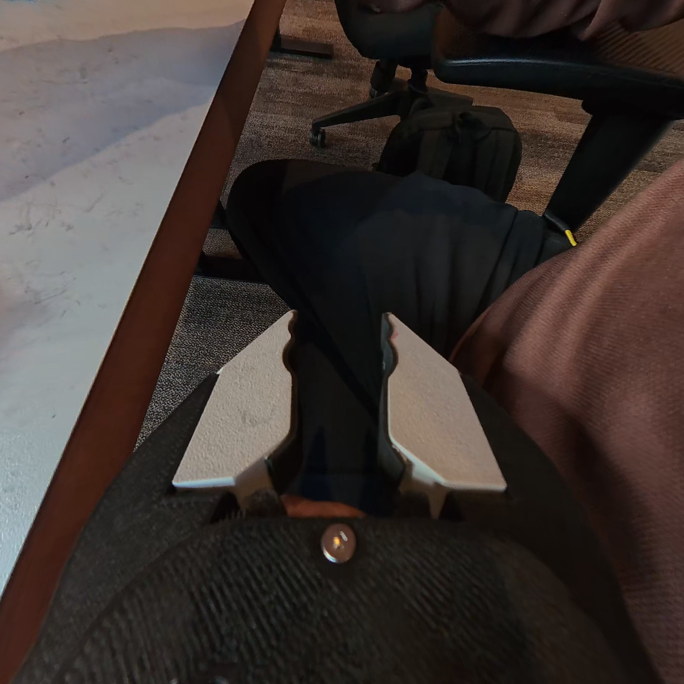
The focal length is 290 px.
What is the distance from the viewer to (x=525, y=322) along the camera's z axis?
12.9 cm

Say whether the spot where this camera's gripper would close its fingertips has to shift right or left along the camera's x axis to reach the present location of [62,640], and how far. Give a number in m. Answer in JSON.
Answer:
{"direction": "left", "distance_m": 0.041}

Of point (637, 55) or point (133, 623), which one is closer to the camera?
point (133, 623)

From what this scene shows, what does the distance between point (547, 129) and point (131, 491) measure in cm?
176.6

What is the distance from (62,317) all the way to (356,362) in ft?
0.522

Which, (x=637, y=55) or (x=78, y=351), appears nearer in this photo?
(x=78, y=351)

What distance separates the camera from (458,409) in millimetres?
80

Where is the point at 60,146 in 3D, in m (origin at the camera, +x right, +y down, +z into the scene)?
(-0.126, -0.088, 0.129)

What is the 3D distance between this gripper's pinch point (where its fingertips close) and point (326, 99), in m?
1.480

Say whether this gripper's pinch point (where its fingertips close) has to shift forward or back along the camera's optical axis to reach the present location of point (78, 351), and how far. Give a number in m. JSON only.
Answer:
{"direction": "back", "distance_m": 0.056}

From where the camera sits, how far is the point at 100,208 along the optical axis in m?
0.118

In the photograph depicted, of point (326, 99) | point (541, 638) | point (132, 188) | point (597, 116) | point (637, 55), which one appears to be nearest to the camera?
point (541, 638)

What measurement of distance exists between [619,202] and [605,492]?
1.487 m

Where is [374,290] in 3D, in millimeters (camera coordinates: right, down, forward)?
(24, -39, 217)

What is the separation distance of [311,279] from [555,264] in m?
0.153

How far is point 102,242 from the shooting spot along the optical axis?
11.2 cm

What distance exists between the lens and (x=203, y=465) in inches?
2.59

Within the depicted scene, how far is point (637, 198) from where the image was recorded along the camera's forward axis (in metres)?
0.127

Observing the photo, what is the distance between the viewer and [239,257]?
89.3cm

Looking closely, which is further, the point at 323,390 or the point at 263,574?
the point at 323,390

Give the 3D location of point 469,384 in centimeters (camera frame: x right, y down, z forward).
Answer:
(3.9, 1.3, 8.9)

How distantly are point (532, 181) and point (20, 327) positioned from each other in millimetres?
1457

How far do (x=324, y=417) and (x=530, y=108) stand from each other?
174.1 cm

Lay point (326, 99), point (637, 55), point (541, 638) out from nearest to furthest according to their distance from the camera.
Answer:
1. point (541, 638)
2. point (637, 55)
3. point (326, 99)

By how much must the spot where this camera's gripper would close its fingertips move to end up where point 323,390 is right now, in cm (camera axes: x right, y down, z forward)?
(-1.4, 5.3, 7.0)

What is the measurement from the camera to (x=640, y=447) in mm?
79

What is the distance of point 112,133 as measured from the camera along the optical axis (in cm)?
13.4
